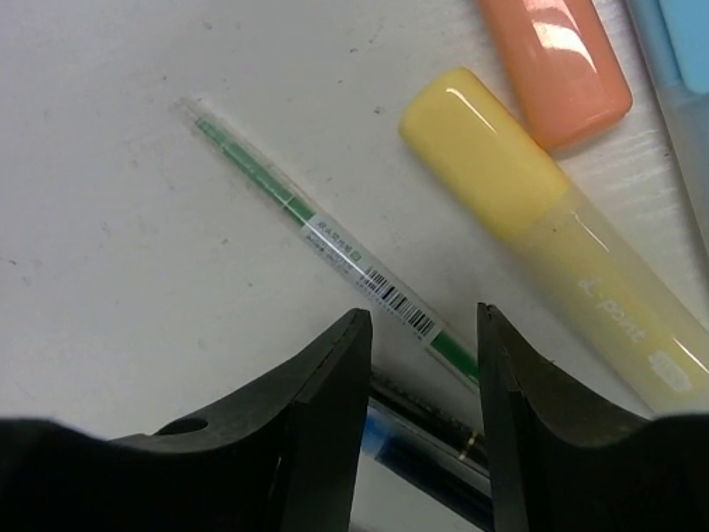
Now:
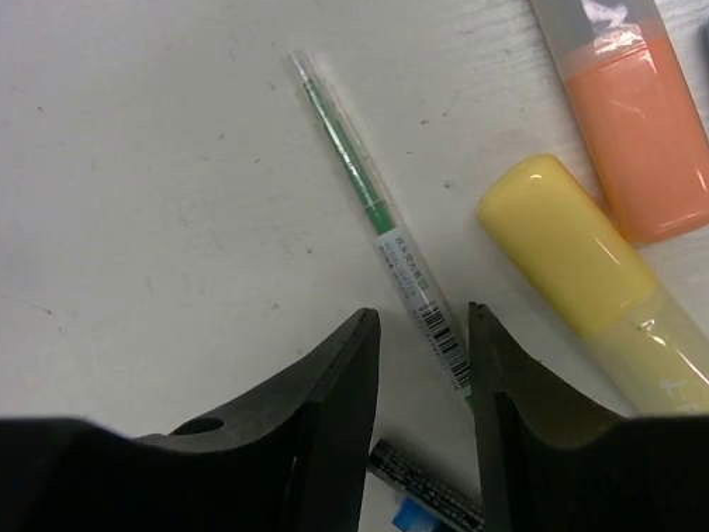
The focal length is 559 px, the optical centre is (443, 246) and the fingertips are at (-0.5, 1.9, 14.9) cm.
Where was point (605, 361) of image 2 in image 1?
[525, 264]
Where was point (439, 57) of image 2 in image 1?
out of view
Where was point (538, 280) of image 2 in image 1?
[458, 190]
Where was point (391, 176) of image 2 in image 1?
[326, 109]
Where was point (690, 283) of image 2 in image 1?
[610, 191]
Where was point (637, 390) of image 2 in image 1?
[558, 290]
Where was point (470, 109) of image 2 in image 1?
[394, 33]
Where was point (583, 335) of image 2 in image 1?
[502, 240]
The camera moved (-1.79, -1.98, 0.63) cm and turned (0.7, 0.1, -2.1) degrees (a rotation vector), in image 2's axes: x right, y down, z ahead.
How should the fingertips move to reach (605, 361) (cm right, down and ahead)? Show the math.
In image 1: (525, 264)
Lens distortion: small
Corrected for the turn = (525, 264) rotated by (-0.7, -0.1, 2.1) degrees = (523, 274)
Disparity in y = 274 − 361 = -87 px
Pixels from centre = 274 − 246 = 28 px
Depth = (focal length × move down − pixels from centre × move ahead) / disparity = (559 × (-1.98) − 28 × 0.63) / (-87) = (-1106.82 − 17.64) / (-87) = -1124.46 / (-87) = 12.9 cm
Right of the camera = (x − centre x) × depth / focal length = (605 − 443) × 12.9 / 559 = 3.7 cm
Down from the camera = (y − centre y) × depth / focal length = (361 − 246) × 12.9 / 559 = 2.7 cm
Offset = (right, down, depth) − fingertips = (3.7, 2.7, 12.9) − (-0.5, 1.9, 14.9) = (4.2, 0.8, -2.0) cm
Between the fingers? maybe
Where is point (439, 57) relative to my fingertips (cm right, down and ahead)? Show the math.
In image 1: out of view, so can't triangulate
Estimated depth ≈ 14.0 cm
Right of the camera = (x − centre x) × depth / focal length = (439 − 443) × 14.0 / 559 = -0.1 cm
Down from the camera = (y − centre y) × depth / focal length = (57 − 246) × 14.0 / 559 = -4.7 cm
Offset = (right, down, depth) − fingertips = (-0.1, -4.7, 14.0) − (-0.5, 1.9, 14.9) = (0.4, -6.6, -0.9) cm
Between the fingers? no
